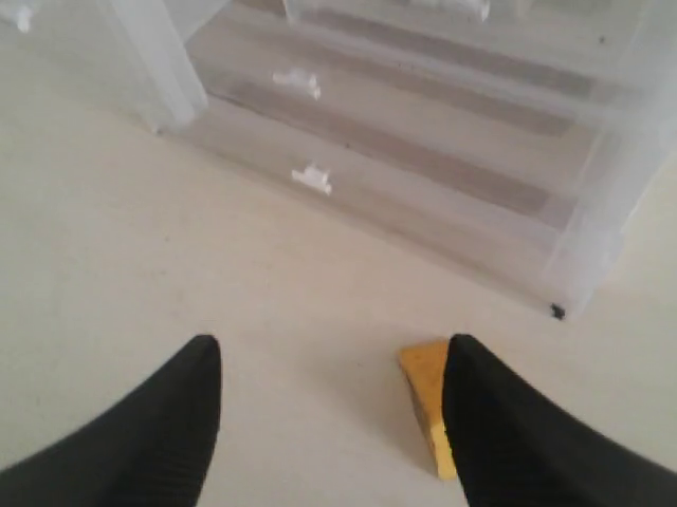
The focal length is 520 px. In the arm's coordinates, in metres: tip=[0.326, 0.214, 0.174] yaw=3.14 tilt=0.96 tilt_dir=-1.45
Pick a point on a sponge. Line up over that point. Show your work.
Sponge: pixel (428, 407)
Where the gripper would land: (385, 486)
Gap right in the picture ~ 0.025 m
Gap up in the picture ~ 0.031 m
Picture right, in the arm's axes = (cos(yaw), sin(yaw)) = (cos(3.14), sin(3.14)) = (-1.000, 0.002)
Picture up, in the arm's axes = (-sin(yaw), cos(yaw)) = (-0.002, -1.000)
Move = gap right * picture right + gap up * picture up = 0.025 * (-1.000, 0.002) + 0.031 * (-0.002, -1.000) = (-0.025, -0.031) m
Target = tip + move = (0.326, 0.214) + (-0.025, -0.031) = (0.301, 0.183) m
Length of the move = sqrt((-0.025)**2 + (-0.031)**2) = 0.040 m
Lined up before moving (within 0.02 m)? 0.040 >= 0.02, so no
